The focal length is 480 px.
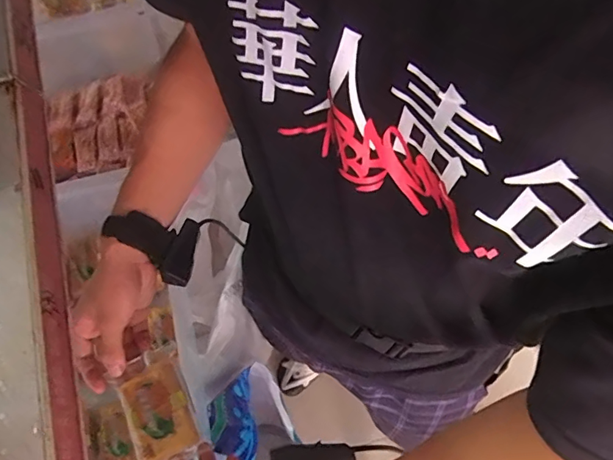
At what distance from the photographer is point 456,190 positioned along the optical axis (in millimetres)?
254

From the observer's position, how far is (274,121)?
12.78 inches

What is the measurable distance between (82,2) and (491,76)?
95.6 cm

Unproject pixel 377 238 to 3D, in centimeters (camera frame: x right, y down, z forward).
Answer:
(5.0, 0.6, 33.6)

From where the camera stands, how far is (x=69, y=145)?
81.7cm

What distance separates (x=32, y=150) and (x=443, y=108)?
1.273ft

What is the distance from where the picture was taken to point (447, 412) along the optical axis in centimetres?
65.1

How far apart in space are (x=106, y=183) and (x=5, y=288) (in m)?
0.32

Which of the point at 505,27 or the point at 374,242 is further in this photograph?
the point at 374,242

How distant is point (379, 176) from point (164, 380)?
33.3 cm

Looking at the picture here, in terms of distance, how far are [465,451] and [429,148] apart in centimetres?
25.1

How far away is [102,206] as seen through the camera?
76.0cm

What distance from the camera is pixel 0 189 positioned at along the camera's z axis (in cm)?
40.9

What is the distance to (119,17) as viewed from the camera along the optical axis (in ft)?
2.75

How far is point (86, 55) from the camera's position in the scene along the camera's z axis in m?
0.82

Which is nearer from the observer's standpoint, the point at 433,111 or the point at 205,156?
the point at 433,111

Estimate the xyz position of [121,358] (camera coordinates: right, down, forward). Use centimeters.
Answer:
(-18.8, 13.0, 47.7)

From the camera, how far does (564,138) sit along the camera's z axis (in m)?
0.21

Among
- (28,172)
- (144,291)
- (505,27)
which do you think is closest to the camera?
(505,27)

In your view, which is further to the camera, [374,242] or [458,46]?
[374,242]

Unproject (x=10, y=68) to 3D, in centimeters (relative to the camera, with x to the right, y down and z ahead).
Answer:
(-28.9, -15.7, 46.4)

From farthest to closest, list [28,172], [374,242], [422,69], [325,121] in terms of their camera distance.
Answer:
[28,172]
[374,242]
[325,121]
[422,69]

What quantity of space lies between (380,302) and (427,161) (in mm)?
146
